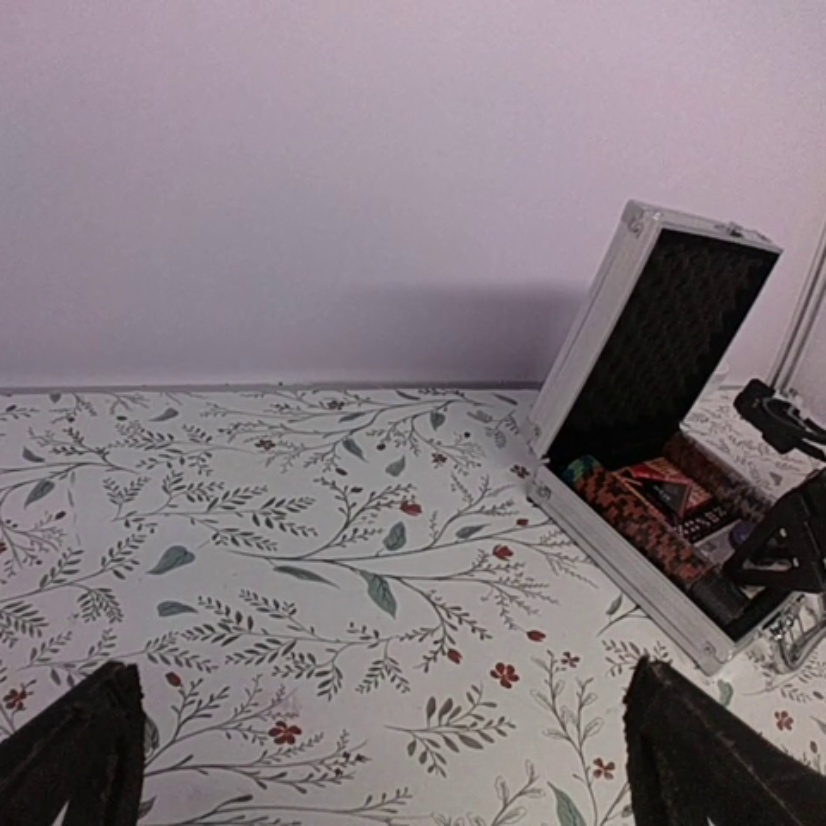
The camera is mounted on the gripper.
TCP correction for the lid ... right 8.1 inches and up 0.1 inches
